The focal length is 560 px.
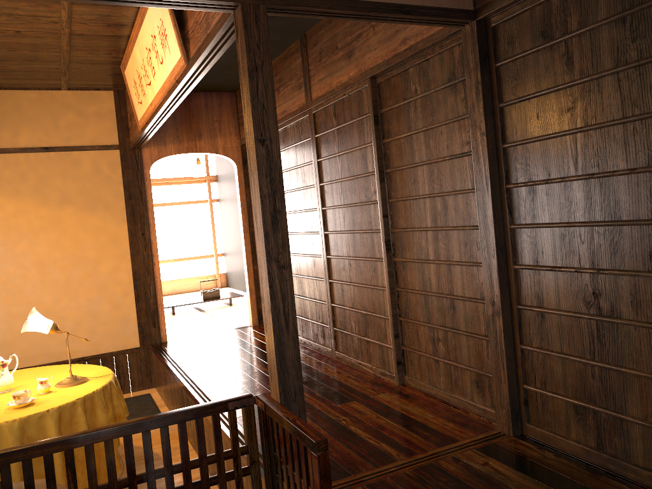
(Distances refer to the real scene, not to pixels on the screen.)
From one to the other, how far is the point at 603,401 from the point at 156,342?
14.8 ft

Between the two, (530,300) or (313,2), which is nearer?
(313,2)

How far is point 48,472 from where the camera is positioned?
6.05 ft

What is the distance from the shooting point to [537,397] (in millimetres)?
2654

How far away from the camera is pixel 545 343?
8.44 ft

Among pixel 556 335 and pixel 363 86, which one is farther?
pixel 363 86

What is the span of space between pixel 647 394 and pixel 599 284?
442mm

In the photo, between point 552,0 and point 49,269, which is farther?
point 49,269

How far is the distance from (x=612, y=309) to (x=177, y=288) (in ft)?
28.5

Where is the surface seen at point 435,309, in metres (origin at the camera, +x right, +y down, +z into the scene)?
(0.65, 0.48, 3.32)

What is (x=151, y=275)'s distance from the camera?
5769mm

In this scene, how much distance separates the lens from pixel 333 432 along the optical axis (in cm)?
299

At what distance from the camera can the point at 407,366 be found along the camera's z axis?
367 cm

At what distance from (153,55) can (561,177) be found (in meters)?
2.67

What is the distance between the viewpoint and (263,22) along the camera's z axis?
7.31ft

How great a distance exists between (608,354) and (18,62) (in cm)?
465

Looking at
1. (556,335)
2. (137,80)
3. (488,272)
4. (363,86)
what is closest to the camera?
(556,335)

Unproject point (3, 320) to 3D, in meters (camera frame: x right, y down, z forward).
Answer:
(-2.98, 0.85, 5.21)

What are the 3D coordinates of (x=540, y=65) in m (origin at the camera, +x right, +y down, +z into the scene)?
(0.93, -0.71, 2.45)

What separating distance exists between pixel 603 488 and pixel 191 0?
2.43 m

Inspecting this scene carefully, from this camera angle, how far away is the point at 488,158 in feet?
8.84

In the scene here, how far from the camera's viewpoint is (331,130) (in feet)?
13.8

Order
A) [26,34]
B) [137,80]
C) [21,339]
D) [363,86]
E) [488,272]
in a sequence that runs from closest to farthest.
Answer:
[488,272] < [363,86] < [26,34] < [137,80] < [21,339]
